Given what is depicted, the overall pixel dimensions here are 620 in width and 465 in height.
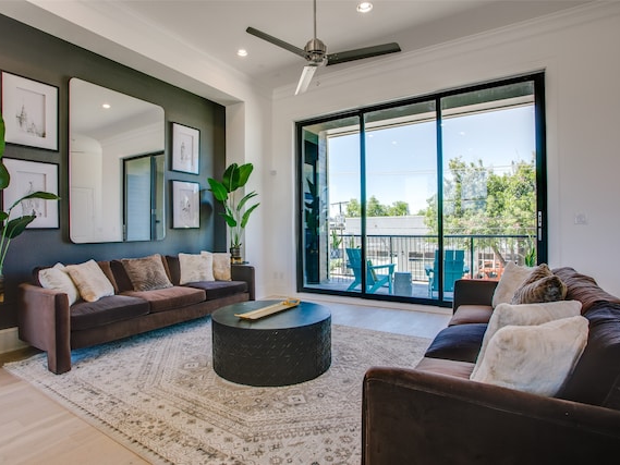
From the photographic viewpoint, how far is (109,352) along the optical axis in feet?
11.0

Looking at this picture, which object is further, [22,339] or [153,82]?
[153,82]

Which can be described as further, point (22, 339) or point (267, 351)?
point (22, 339)

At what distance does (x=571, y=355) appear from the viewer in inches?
45.1

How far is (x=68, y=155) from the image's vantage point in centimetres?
389

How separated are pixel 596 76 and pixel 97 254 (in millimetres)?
5755

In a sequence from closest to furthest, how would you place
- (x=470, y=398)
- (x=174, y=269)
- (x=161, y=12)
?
(x=470, y=398)
(x=161, y=12)
(x=174, y=269)

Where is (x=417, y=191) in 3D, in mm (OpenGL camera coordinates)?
(1508, 580, -5163)

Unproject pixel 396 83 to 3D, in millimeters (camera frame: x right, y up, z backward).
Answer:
(1160, 2017, -4974)

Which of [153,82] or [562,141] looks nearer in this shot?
[562,141]

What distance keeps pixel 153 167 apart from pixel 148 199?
45cm

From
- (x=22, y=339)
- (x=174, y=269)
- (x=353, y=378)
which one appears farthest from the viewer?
(x=174, y=269)

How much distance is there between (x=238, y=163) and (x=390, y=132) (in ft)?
7.81

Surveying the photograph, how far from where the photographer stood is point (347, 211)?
5788 millimetres

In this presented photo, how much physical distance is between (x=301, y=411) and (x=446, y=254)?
3374mm

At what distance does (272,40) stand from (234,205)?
118 inches

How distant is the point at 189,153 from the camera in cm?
536

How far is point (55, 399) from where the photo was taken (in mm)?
2445

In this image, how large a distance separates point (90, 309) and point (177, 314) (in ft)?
2.98

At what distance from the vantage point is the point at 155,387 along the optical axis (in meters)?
2.61

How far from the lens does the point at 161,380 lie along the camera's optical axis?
8.92ft

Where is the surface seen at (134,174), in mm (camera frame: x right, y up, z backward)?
(-2219, 729, -4592)

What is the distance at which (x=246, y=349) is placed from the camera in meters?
2.58
